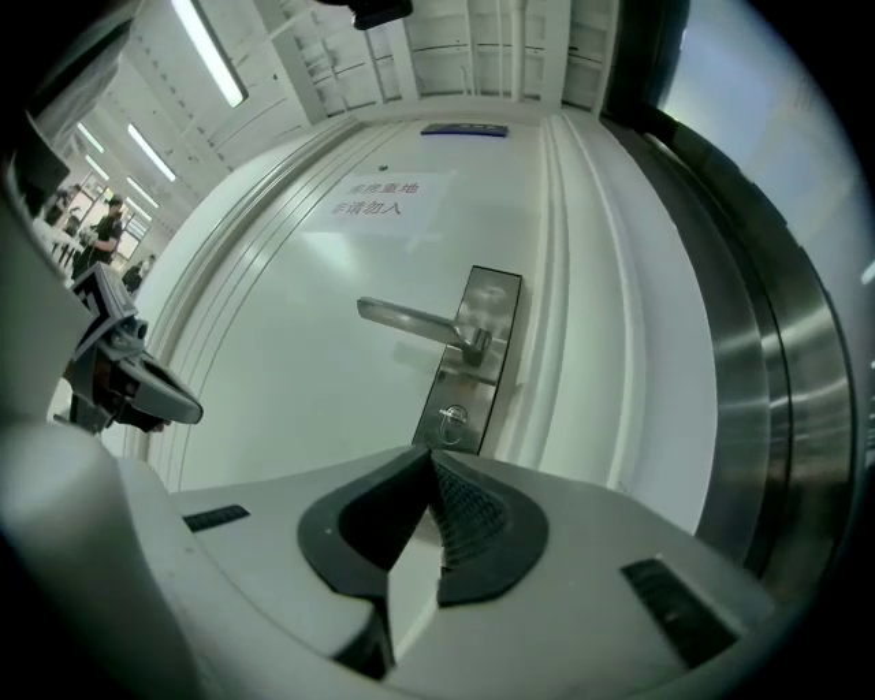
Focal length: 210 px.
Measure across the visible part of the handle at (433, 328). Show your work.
Real span ~ 12.5 cm
Endpoints: (365, 298), (484, 350)
Span in the image = sqrt((484 - 365)**2 + (350 - 298)**2) = 130 px
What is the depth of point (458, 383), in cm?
22.4
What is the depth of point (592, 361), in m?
0.176
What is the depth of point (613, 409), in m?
0.152
